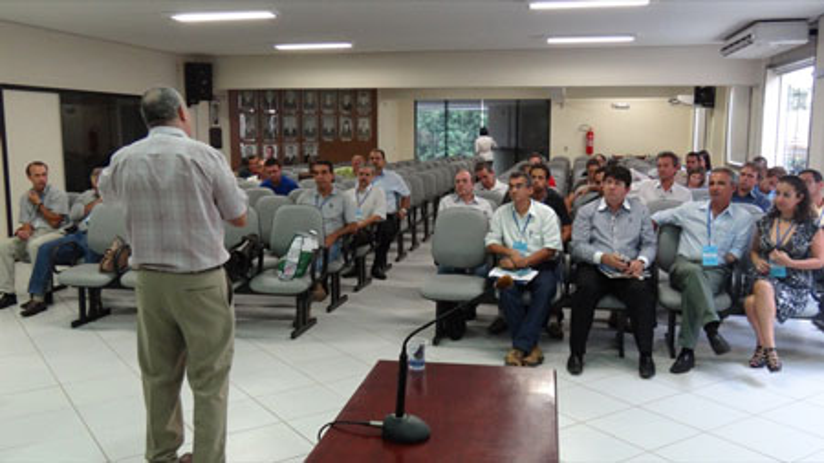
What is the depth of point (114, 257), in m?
5.199
